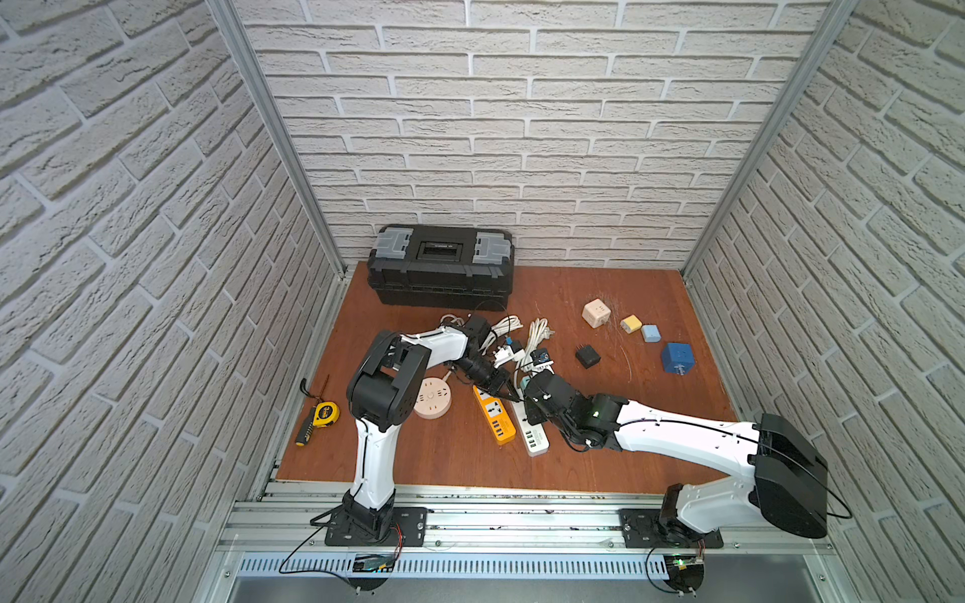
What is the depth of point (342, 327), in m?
1.09
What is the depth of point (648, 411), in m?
0.55
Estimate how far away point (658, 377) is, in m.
0.99
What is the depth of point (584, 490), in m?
0.82
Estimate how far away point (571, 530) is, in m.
0.77
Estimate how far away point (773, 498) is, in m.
0.43
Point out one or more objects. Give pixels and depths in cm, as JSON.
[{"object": "black plastic toolbox", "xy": [437, 268], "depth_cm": 100.0}]
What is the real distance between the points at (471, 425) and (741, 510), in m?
0.56
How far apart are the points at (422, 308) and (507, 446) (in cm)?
46.8
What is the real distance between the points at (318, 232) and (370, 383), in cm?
74.0
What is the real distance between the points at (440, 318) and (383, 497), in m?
0.53
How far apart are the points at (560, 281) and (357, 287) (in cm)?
66.9
